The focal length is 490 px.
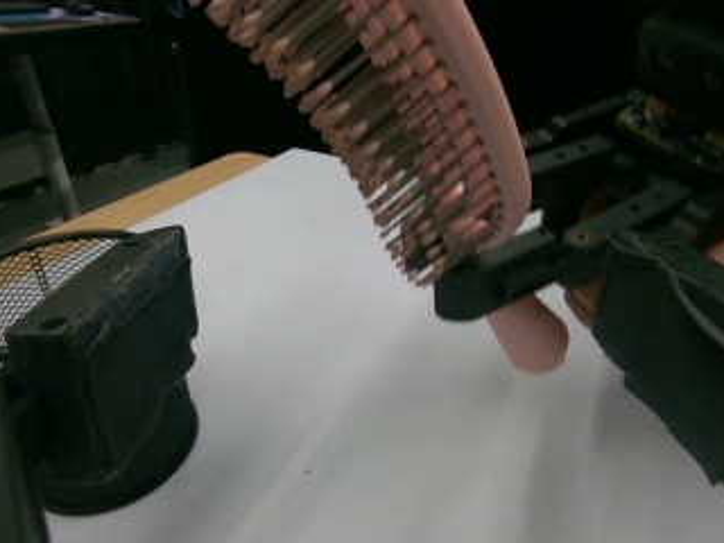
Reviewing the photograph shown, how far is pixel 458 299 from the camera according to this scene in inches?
6.25

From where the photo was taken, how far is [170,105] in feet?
7.784

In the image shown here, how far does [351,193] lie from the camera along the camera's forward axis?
52.7 cm

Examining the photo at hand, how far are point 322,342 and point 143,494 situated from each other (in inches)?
5.27

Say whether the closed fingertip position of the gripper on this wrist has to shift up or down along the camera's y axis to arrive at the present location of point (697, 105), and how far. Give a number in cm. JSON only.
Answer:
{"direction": "up", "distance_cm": 5.9}

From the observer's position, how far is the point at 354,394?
28.3cm

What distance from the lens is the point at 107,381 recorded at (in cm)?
7.3

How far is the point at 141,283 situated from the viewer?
8.3 cm

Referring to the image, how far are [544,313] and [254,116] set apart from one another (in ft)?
4.544

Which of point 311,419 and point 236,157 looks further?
point 236,157

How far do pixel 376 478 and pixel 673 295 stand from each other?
7.66 inches

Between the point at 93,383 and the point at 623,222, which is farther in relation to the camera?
the point at 623,222

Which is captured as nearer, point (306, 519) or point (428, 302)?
point (306, 519)

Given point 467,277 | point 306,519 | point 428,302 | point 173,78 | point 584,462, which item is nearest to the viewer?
point 467,277

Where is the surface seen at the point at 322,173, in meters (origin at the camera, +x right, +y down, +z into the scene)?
(-0.046, -0.115, 0.577)

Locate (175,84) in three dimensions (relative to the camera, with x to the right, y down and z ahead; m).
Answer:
(-0.882, -0.883, 2.312)

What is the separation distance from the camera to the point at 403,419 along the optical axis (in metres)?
0.269

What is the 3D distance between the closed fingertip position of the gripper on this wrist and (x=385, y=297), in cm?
25.6

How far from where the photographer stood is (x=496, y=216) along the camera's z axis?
0.386 ft

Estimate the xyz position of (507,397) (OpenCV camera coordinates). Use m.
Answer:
(0.085, 0.073, 0.286)

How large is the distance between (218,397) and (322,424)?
0.063 m

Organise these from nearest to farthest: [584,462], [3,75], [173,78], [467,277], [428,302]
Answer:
[467,277]
[584,462]
[428,302]
[3,75]
[173,78]

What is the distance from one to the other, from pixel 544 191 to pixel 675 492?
166 millimetres

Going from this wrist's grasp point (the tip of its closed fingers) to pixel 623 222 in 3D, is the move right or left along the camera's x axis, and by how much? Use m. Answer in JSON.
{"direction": "right", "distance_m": 0.074}

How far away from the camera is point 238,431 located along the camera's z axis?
260 mm

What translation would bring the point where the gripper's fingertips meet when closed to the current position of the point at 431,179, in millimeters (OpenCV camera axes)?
(7, -24, 7)

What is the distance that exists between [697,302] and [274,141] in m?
1.523
